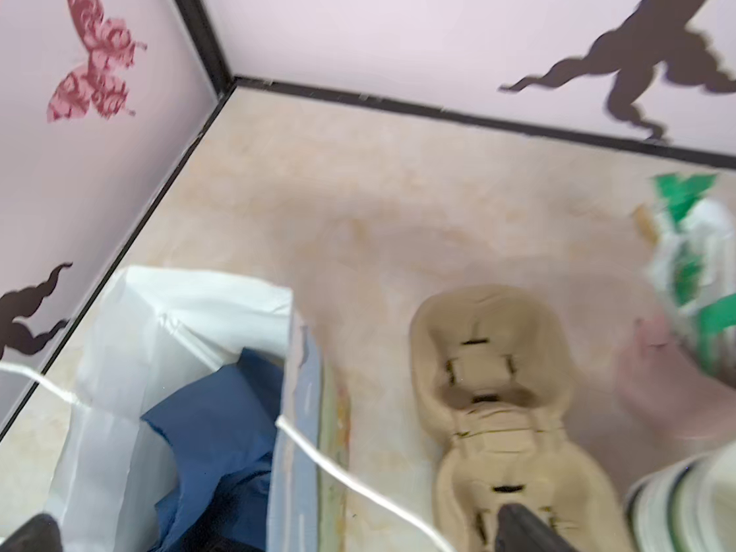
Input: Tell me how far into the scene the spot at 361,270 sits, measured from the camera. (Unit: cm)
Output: 55.1
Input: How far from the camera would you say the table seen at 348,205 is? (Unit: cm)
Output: 59.9
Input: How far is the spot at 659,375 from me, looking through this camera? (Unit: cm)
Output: 38.5
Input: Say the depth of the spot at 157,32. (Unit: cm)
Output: 62.2
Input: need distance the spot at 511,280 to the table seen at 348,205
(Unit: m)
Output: 0.215
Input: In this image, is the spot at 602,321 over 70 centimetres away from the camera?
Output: Nope
